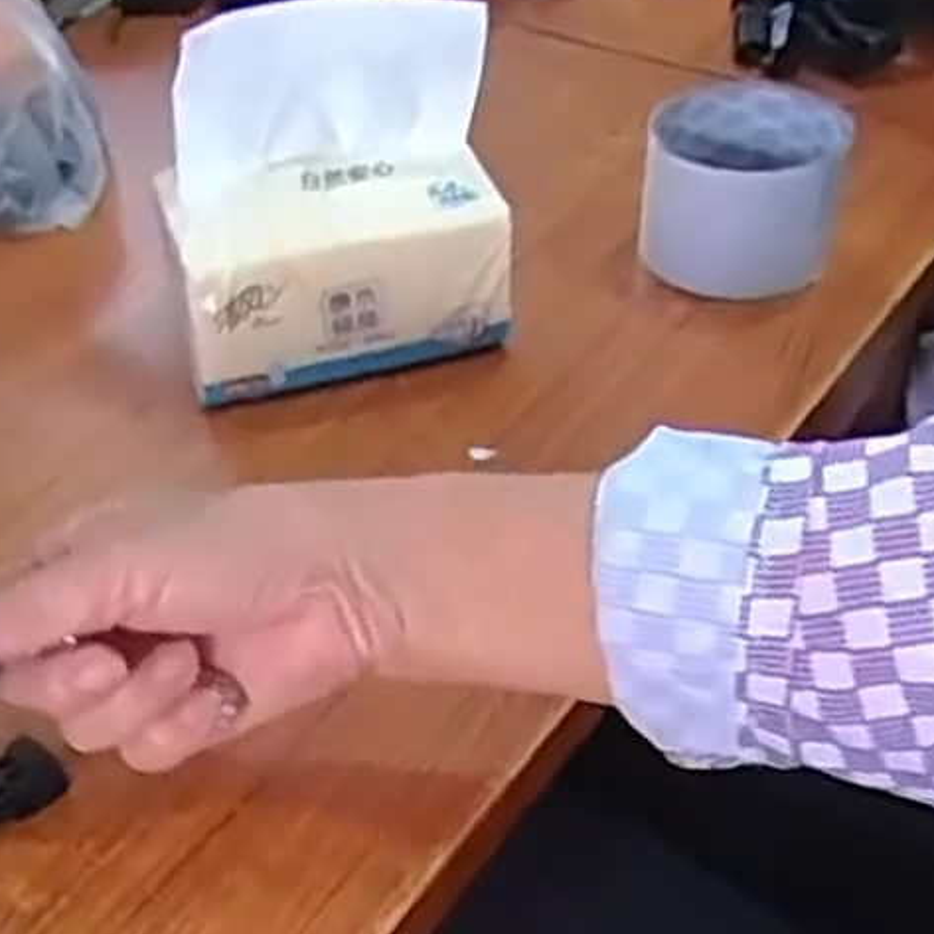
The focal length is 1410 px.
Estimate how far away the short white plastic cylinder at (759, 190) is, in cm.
62.9
